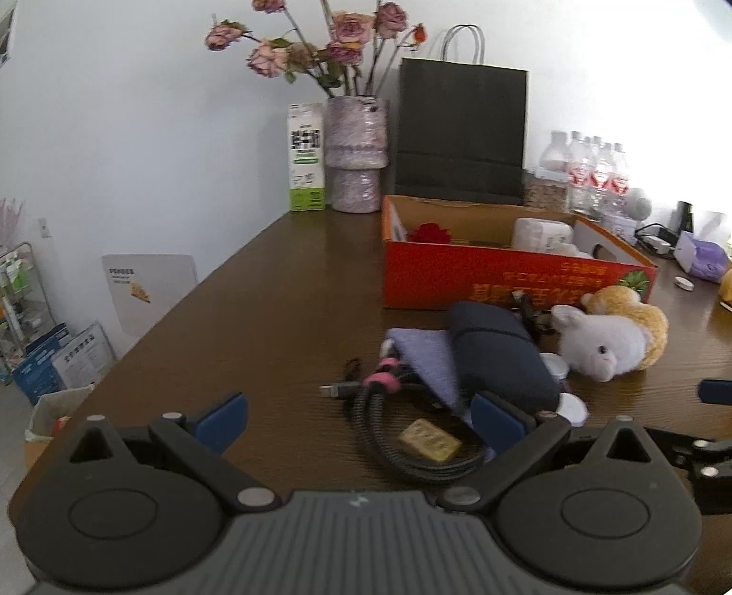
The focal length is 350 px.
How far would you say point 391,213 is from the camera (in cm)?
43.9

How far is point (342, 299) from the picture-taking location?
0.37m

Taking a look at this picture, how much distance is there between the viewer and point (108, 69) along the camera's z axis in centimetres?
67.7

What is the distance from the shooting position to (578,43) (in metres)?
0.54

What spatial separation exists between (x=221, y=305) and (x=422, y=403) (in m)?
0.24

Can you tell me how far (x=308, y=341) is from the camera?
0.30 meters

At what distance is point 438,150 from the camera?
24.75 inches

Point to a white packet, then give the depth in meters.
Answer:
(541, 233), 0.437 meters

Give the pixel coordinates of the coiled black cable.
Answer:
[391,444]

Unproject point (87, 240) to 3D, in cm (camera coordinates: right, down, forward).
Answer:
(-99.6, -21.3, 95.7)

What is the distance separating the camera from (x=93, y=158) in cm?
81.7

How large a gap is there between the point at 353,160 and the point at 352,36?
245mm

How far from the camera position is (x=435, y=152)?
2.071 ft

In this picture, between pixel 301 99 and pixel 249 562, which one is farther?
pixel 301 99

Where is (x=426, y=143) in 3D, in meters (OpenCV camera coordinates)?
(0.116, -0.296, 0.626)

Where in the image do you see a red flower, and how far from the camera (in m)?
(429,233), 0.484 m

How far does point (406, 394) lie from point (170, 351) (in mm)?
212

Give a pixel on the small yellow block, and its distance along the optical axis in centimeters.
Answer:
(430, 442), 19.2 centimeters

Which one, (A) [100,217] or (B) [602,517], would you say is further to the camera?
(A) [100,217]

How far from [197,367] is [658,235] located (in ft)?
3.37

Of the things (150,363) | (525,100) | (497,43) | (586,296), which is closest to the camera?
(150,363)
